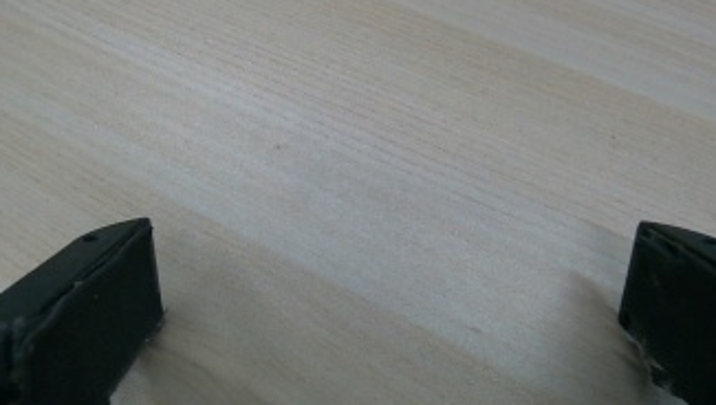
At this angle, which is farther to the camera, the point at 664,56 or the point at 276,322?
the point at 664,56

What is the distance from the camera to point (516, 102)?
0.424 feet

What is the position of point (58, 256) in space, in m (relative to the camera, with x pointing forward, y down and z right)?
(0.070, 0.008, -0.044)

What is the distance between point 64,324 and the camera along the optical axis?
6.0 centimetres

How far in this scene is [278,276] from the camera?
0.353 ft

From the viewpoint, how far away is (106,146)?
0.12 metres

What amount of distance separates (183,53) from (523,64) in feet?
0.31

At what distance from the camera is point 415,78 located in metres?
0.13

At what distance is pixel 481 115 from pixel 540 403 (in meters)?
0.07

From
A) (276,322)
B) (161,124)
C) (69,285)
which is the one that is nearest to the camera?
(69,285)

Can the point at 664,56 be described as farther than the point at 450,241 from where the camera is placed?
Yes

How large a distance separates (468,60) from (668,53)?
0.189 ft

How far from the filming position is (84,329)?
64mm

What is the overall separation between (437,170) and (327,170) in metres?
0.03

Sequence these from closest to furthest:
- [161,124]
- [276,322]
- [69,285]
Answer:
[69,285], [276,322], [161,124]

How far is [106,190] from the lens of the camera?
11.5 centimetres

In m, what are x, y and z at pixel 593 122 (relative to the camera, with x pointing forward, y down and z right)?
(0.127, -0.021, 0.062)

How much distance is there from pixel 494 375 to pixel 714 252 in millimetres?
47

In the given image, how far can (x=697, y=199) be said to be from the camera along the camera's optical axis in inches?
4.66

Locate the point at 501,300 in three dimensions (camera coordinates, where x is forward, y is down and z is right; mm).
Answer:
(106, 22, 32)

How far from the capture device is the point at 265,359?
3.93 inches

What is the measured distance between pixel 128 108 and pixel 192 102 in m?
0.02
